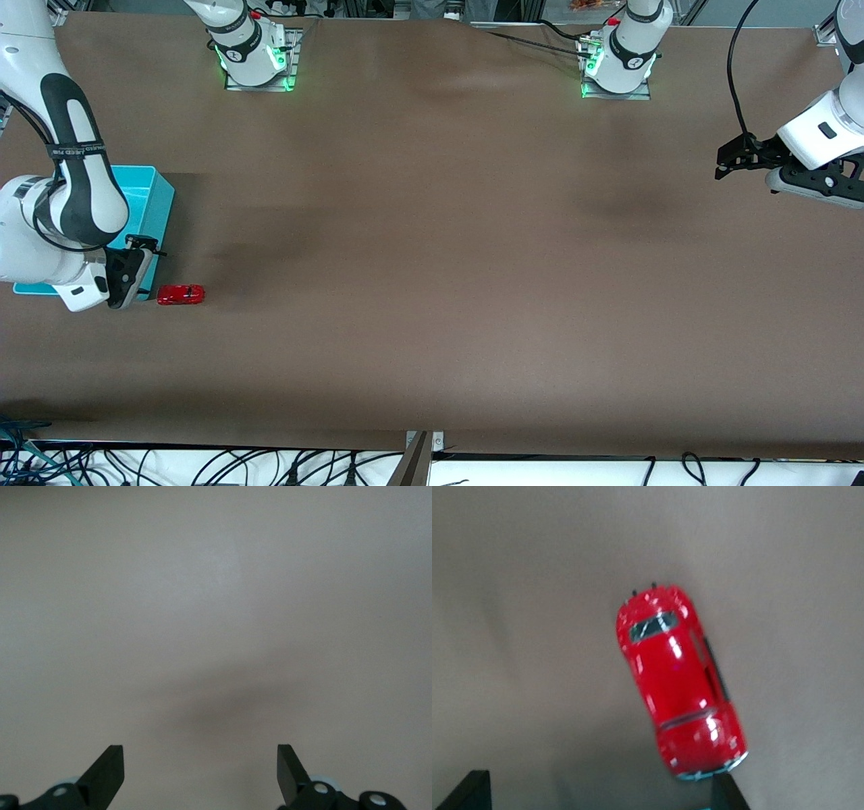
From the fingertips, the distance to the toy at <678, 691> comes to 5.4 centimetres.
